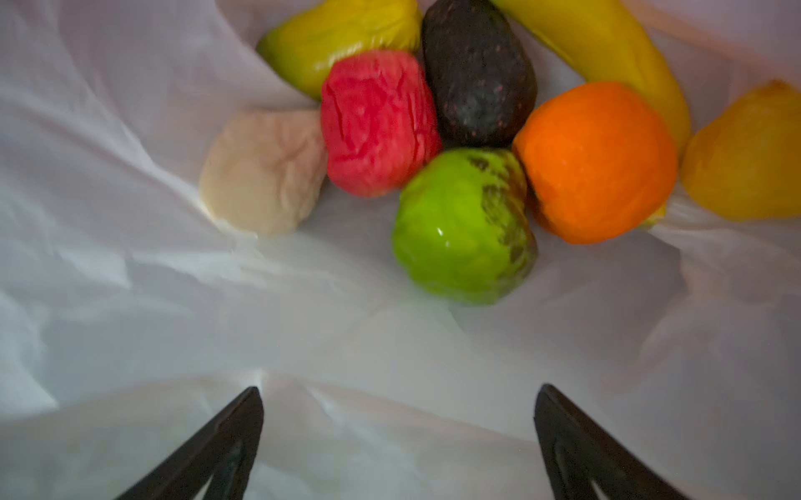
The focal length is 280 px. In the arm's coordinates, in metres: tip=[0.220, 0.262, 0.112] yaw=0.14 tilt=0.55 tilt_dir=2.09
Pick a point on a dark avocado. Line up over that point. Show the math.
Dark avocado: pixel (479, 71)
Spot straight below the gripper: (424, 326)
Gap right in the image ≈ 0.034 m
Gap up in the image ≈ 0.136 m
Image right, in the arm's axes = (cos(yaw), sin(yaw)) = (cos(0.14), sin(0.14)) = (0.990, 0.140)
Image up, in the arm's axes = (-sin(yaw), cos(yaw)) = (-0.140, 0.990)
Move = gap right × image right + gap up × image up = 0.034 × (0.990, 0.140) + 0.136 × (-0.140, 0.990) = (0.015, 0.139) m
New position = tip + move = (0.220, 0.262) + (0.015, 0.139) = (0.235, 0.401) m
Length of the move = √(0.015² + 0.139²) = 0.140 m
Lined up before moving (within 0.02 m)? 0.140 ≥ 0.02, so no
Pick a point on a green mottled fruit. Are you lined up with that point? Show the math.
Green mottled fruit: pixel (463, 238)
Spot straight below the gripper: (424, 326)
Gap right in the image ≈ 0.025 m
Gap up in the image ≈ 0.054 m
Image right, in the arm's axes = (cos(yaw), sin(yaw)) = (cos(0.14), sin(0.14)) = (0.990, 0.140)
Image up, in the arm's axes = (-sin(yaw), cos(yaw)) = (-0.140, 0.990)
Move = gap right × image right + gap up × image up = 0.025 × (0.990, 0.140) + 0.054 × (-0.140, 0.990) = (0.017, 0.057) m
New position = tip + move = (0.220, 0.262) + (0.017, 0.057) = (0.237, 0.319) m
Length of the move = √(0.017² + 0.057²) = 0.059 m
Lined up (within 0.02 m)? 0.059 ≥ 0.02, so no
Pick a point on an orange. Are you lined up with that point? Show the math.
Orange: pixel (593, 143)
Spot straight below the gripper: (424, 326)
Gap right in the image ≈ 0.084 m
Gap up in the image ≈ 0.095 m
Image right, in the arm's axes = (cos(yaw), sin(yaw)) = (cos(0.14), sin(0.14)) = (0.990, 0.140)
Image up, in the arm's axes = (-sin(yaw), cos(yaw)) = (-0.140, 0.990)
Move = gap right × image right + gap up × image up = 0.084 × (0.990, 0.140) + 0.095 × (-0.140, 0.990) = (0.070, 0.106) m
New position = tip + move = (0.220, 0.262) + (0.070, 0.106) = (0.290, 0.368) m
Length of the move = √(0.070² + 0.106²) = 0.127 m
Lined up (within 0.02 m)? 0.127 ≥ 0.02, so no
